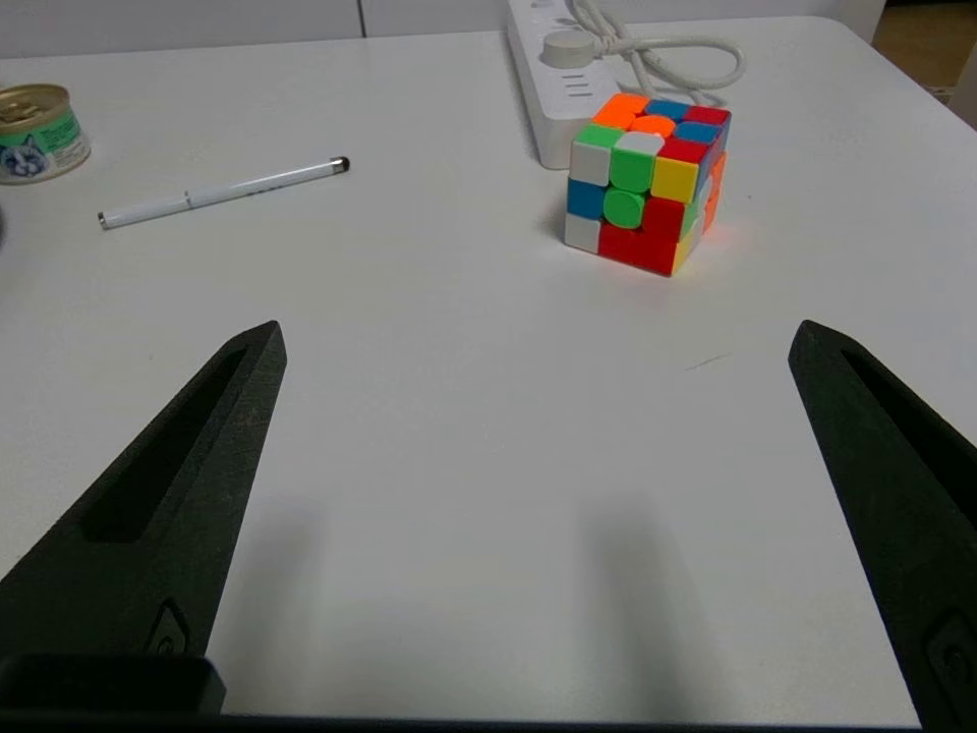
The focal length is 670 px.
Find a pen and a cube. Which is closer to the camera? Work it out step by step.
Pen: pixel (224, 191), depth ≈ 37.7 cm
Cube: pixel (647, 182), depth ≈ 28.7 cm
Comparison: 28.7 < 37.7
Answer: cube
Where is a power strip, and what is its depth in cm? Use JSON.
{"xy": [554, 92], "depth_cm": 40.7}
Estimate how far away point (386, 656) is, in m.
0.178
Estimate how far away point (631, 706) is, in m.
0.167
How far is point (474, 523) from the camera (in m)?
0.210
